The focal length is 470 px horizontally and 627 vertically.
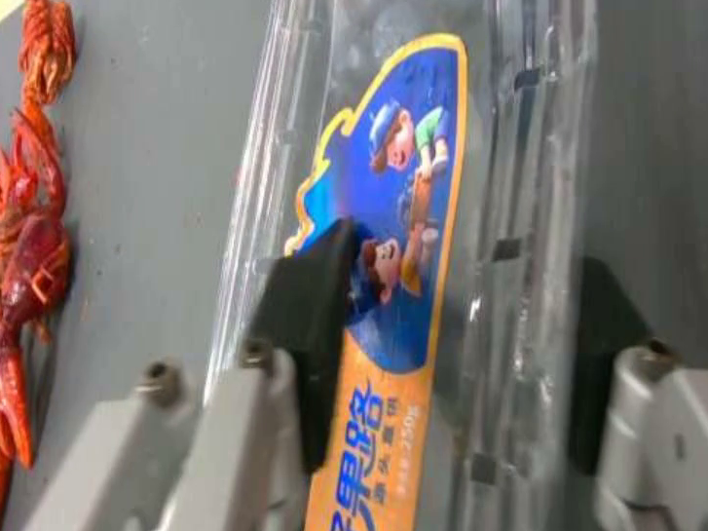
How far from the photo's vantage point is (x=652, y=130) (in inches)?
4.66

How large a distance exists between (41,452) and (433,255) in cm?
23.8

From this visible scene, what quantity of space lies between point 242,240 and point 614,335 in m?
0.15

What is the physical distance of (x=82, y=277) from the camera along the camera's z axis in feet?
0.90

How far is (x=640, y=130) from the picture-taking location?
0.12m

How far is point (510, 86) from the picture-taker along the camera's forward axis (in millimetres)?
125

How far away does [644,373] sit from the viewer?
80 millimetres

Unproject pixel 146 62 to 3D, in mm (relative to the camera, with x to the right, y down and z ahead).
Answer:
(-125, -92, 290)

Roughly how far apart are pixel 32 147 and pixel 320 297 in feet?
0.95

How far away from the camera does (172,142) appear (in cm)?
25.2

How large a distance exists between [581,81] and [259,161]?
124 millimetres

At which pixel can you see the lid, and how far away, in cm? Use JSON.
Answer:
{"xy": [412, 207], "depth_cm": 12.9}

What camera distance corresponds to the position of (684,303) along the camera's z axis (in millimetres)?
107

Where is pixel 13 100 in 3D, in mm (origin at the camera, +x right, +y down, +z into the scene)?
(-280, -102, 405)

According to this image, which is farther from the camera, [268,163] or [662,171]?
[268,163]

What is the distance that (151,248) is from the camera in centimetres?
24.1

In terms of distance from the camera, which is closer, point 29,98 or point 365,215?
point 365,215

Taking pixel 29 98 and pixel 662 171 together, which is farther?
pixel 29 98
